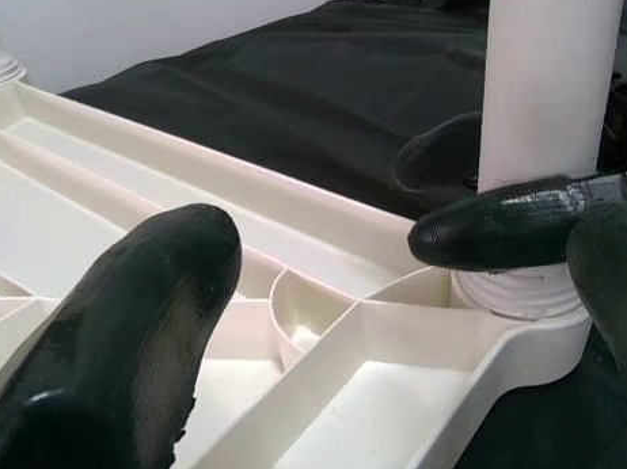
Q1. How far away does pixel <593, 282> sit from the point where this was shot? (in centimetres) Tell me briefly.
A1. Looking through the camera, pixel <593, 282> is about 9.0 cm away.

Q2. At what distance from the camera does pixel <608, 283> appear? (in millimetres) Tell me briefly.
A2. The camera is separated from pixel <608, 283> by 85 mm.

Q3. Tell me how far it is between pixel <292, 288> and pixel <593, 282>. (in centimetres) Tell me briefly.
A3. Straight-line distance, pixel <292, 288> to pixel <593, 282>: 14.3 cm.

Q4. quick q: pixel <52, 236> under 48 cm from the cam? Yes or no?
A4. Yes.

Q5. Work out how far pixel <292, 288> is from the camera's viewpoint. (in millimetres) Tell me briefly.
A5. Looking through the camera, pixel <292, 288> is about 221 mm away.

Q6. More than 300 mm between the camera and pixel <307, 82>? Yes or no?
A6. Yes.

